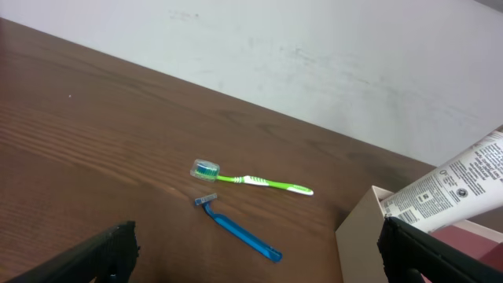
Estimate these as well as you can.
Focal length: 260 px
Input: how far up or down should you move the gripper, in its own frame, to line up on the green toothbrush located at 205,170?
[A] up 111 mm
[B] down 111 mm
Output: B
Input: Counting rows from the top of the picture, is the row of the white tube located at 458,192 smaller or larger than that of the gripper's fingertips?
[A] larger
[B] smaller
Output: B
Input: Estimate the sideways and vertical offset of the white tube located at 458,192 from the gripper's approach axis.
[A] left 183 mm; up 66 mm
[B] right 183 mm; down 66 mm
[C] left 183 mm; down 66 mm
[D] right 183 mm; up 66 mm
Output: B
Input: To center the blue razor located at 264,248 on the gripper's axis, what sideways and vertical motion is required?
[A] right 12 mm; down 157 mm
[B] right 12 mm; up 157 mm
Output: A
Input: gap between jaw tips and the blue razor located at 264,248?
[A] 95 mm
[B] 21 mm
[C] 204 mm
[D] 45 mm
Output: C
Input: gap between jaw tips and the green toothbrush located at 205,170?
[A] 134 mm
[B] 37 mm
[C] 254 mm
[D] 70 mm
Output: C
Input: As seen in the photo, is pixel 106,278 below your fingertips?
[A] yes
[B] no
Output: A
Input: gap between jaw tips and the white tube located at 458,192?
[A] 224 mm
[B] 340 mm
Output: A
